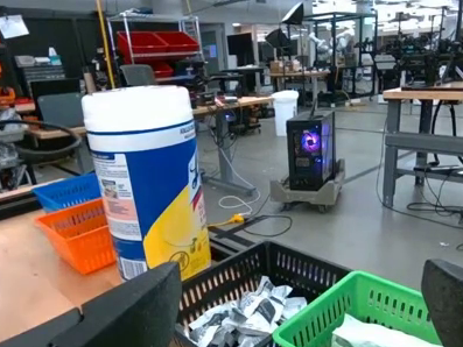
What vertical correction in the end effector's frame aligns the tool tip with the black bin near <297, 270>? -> Down: 5.3 inches.
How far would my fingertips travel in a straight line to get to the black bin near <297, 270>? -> ~10.7 inches.
